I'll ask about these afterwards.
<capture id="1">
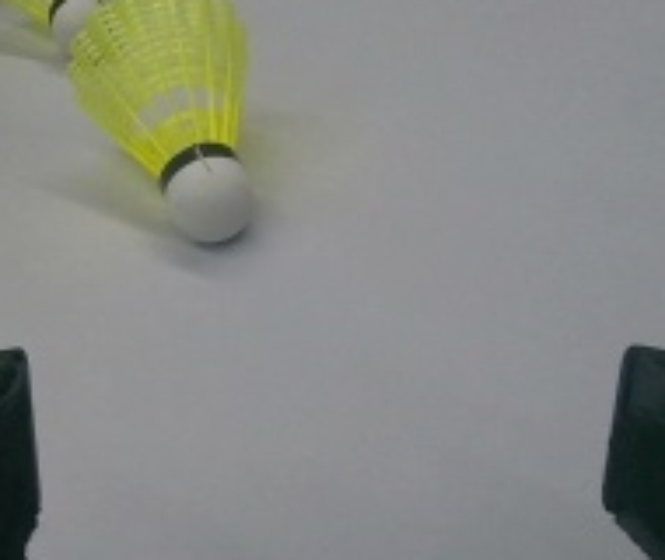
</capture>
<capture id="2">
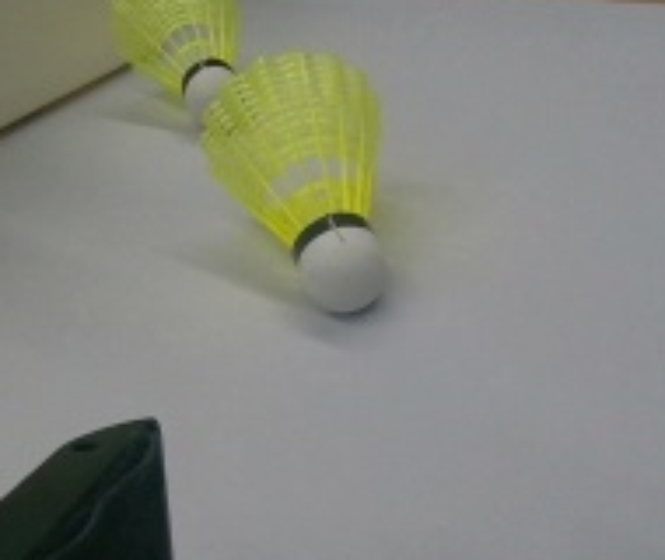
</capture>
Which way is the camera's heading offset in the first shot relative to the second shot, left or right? right
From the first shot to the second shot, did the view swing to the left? yes
